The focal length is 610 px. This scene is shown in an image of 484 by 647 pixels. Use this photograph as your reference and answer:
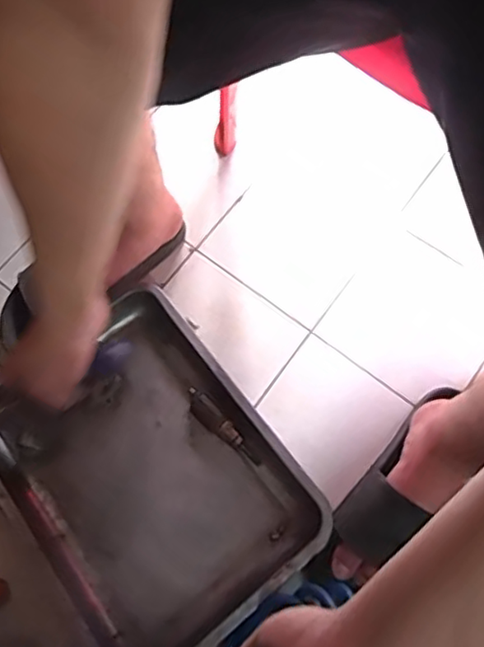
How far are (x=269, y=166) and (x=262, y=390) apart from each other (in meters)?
0.336

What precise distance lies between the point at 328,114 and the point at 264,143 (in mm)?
108

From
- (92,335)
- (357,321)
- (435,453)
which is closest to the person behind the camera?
(92,335)

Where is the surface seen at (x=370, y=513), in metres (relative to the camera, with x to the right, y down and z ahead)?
(0.137, 0.199, 0.667)

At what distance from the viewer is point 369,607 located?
22.7cm

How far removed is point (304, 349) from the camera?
2.661 feet

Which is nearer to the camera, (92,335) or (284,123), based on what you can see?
(92,335)

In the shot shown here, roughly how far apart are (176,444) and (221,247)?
278 mm

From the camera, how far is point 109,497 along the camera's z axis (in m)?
0.774

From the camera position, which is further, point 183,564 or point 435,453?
point 183,564

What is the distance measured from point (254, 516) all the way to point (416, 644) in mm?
554

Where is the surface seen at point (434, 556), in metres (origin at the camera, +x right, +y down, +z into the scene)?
(0.068, 0.081, 0.222)

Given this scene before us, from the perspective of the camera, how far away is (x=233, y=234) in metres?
0.879

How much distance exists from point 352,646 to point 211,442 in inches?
22.54

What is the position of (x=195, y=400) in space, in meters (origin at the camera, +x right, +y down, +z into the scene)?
(-0.057, 0.094, 0.771)

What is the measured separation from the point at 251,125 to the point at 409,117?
0.784 ft

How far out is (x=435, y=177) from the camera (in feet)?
2.869

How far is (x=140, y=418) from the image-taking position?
31.57 inches

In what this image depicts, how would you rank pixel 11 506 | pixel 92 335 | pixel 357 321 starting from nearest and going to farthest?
pixel 92 335
pixel 11 506
pixel 357 321

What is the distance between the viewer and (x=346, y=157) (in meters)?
0.897

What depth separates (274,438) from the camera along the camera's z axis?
761 millimetres

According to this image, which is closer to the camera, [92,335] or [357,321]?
[92,335]

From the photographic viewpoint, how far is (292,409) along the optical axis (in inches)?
30.72
